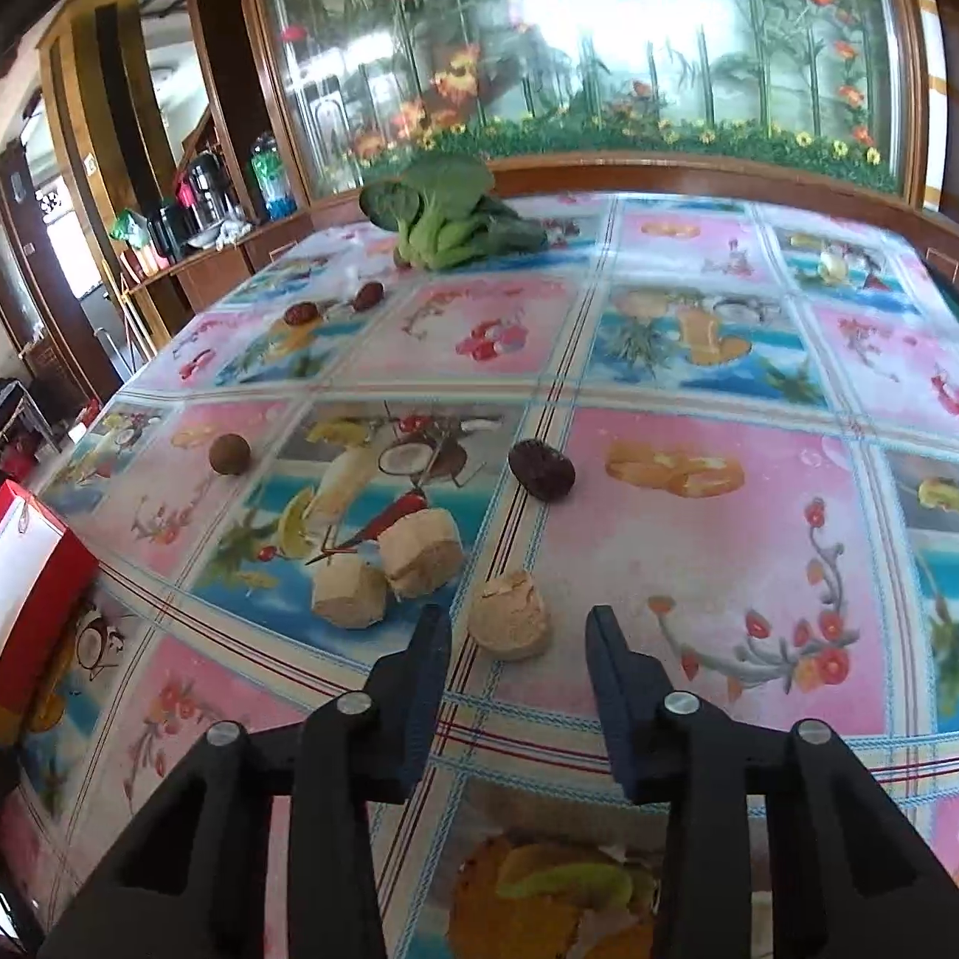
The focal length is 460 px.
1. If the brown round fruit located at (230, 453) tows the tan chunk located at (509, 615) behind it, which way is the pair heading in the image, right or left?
left
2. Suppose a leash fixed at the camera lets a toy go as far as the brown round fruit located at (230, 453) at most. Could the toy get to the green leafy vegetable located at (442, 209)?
no
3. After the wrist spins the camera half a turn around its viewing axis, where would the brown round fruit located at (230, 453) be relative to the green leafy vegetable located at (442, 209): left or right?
right
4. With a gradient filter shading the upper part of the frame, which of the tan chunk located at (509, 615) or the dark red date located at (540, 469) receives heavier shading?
the dark red date
